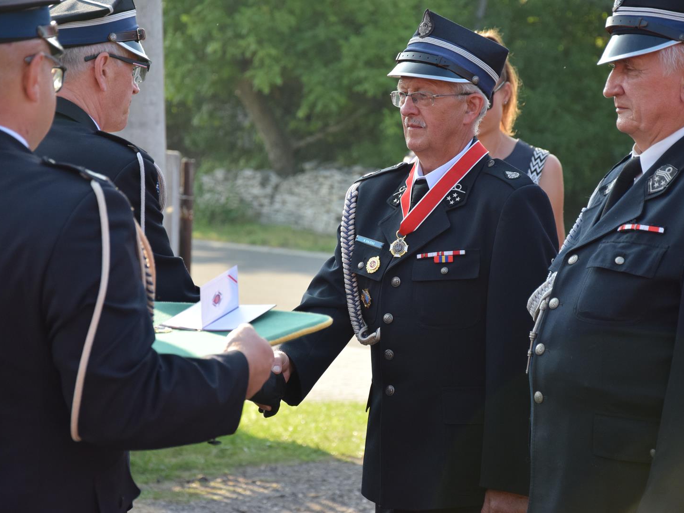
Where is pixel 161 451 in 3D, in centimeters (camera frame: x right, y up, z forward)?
(-115, -125, 559)

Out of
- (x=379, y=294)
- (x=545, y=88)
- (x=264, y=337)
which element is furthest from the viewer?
(x=545, y=88)

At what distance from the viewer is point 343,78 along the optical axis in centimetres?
2227

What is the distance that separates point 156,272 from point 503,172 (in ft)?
3.99

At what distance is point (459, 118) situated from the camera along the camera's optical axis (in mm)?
3070

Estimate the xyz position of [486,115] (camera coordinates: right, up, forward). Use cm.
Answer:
(73, 71, 439)

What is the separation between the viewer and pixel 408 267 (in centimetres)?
298

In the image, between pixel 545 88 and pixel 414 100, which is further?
pixel 545 88

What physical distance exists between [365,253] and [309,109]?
2155 cm

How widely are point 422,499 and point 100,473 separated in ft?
4.18

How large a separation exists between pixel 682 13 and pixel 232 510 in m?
3.35

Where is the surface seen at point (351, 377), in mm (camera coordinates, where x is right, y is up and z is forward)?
(89, -1105, 7976)

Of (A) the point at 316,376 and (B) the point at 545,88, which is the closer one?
(A) the point at 316,376

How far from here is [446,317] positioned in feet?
9.43

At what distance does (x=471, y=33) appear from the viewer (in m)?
3.12

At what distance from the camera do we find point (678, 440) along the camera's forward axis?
6.86ft

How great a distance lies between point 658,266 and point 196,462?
380 cm

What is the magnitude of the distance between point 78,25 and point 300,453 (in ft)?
11.6

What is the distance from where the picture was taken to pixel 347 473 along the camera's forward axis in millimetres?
5285

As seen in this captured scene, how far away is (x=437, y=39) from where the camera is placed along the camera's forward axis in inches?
122

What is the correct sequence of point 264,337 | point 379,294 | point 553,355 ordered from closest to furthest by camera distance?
point 264,337
point 553,355
point 379,294

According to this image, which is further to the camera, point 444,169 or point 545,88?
point 545,88

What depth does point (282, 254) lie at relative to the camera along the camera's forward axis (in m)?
17.7
